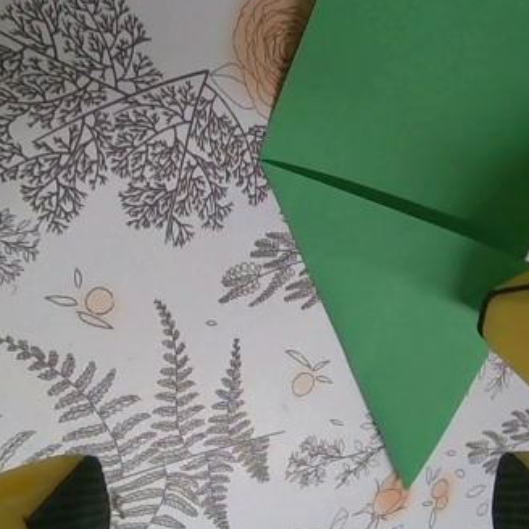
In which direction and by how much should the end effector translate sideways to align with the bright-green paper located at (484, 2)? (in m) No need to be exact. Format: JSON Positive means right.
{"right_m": 0.05}
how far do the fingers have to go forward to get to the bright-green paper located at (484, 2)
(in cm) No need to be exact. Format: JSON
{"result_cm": 12}
